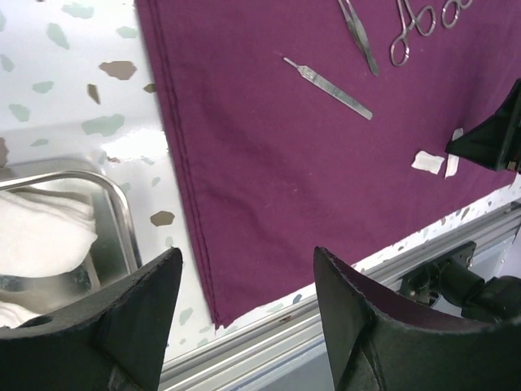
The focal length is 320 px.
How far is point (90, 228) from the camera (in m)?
0.21
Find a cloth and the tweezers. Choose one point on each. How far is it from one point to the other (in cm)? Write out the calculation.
Cloth: pixel (47, 227), depth ≈ 20.1 cm
Tweezers: pixel (355, 26), depth ≈ 27.2 cm
Offset across the image ≈ 27.4 cm
Depth offset = 27.2 - 20.1 = 7.1 cm
Distance = sqrt(offset across the image^2 + depth offset^2) = sqrt(27.4^2 + 7.1^2) = 28.3 cm
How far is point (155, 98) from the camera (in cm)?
21.6
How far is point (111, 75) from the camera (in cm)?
19.8
